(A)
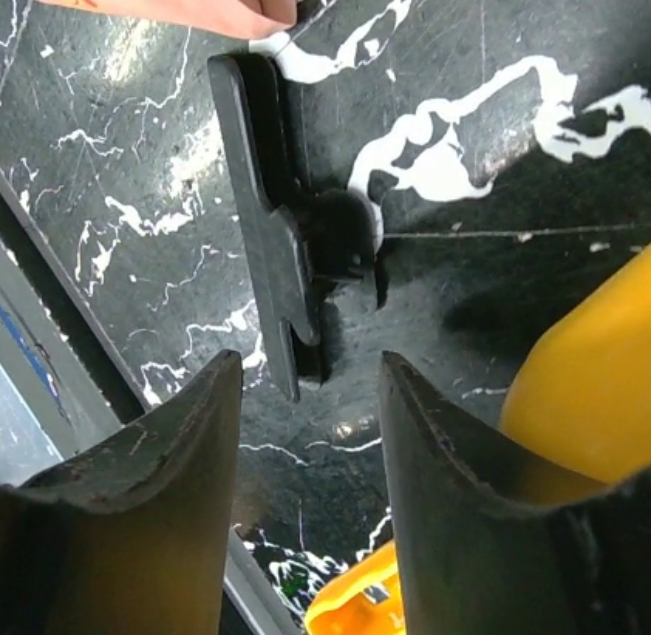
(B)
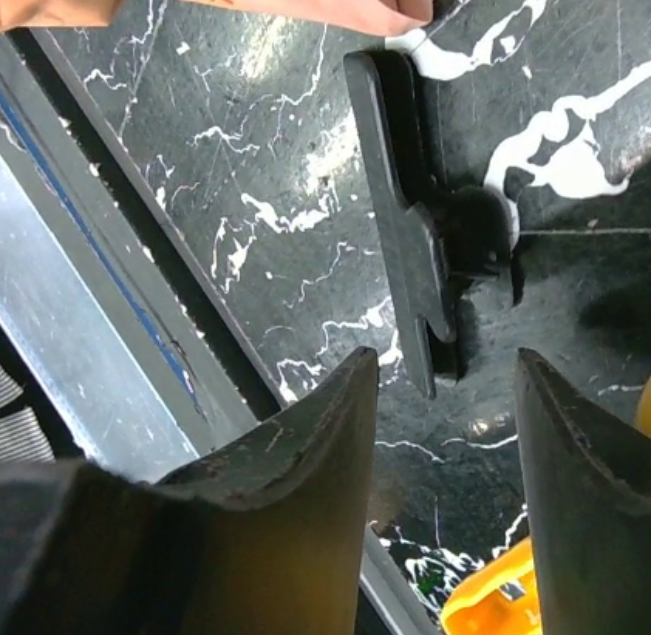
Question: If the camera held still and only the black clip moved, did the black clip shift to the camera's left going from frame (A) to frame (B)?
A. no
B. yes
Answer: A.

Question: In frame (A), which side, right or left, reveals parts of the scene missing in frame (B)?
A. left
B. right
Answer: B.

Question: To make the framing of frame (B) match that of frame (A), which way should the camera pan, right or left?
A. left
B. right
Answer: B.

